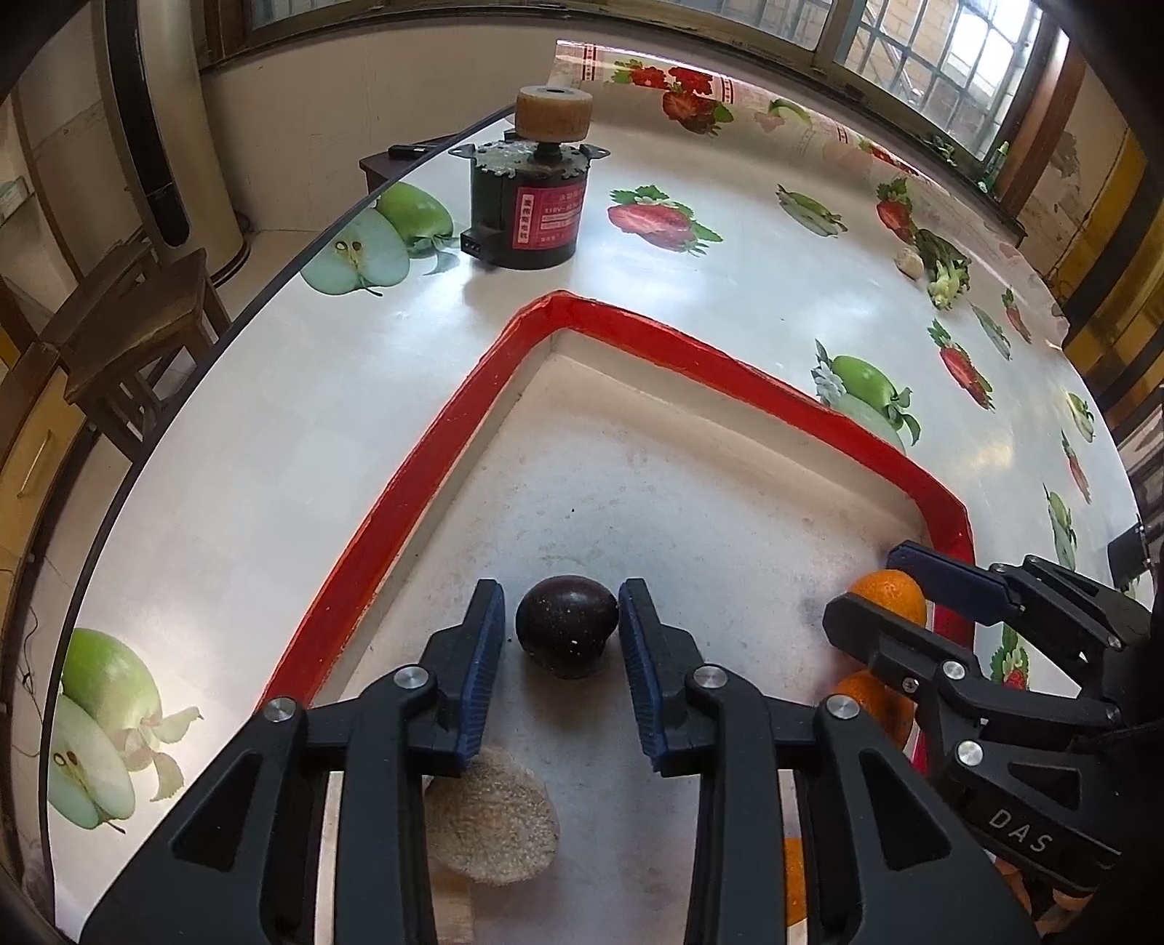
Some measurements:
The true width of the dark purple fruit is 2.5 cm.
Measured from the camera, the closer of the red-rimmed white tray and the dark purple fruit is the dark purple fruit.
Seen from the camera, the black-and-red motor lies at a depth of 18.0 cm.
